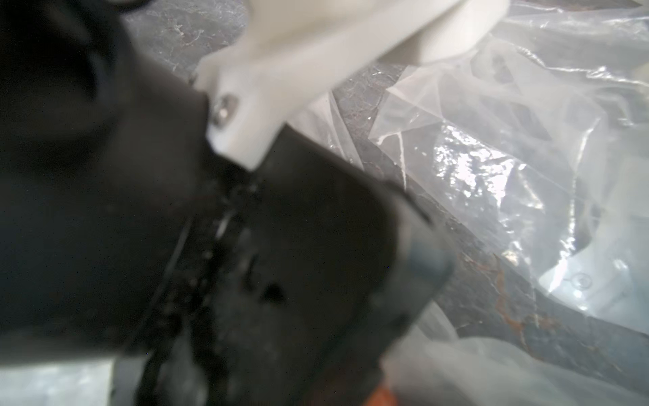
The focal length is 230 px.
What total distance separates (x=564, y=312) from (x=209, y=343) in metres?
0.18

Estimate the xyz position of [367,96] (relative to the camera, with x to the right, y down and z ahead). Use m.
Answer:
(0.044, -0.083, 0.190)

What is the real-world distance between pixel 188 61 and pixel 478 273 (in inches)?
10.82

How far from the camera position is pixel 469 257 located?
137 millimetres

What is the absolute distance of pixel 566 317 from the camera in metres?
0.12

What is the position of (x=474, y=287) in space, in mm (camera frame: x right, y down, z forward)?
(92, 45, 130)

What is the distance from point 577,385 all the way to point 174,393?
0.18 m

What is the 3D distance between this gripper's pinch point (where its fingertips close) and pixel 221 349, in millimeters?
61

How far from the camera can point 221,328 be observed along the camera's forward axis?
0.04 meters

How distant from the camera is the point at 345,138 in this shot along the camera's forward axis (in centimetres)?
17.2

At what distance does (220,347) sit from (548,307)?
0.567ft

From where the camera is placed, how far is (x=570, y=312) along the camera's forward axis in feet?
0.41

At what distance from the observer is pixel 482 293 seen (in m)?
0.13

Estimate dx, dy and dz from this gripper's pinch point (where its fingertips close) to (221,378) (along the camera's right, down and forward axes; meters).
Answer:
(-0.018, -0.020, -0.053)

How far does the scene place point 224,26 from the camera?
9.04 inches

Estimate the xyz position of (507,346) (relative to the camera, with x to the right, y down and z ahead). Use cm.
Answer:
(10.1, 7.0, 11.9)

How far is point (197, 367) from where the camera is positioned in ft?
0.14

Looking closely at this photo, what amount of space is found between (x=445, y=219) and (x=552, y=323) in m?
0.07

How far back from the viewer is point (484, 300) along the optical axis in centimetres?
12.8
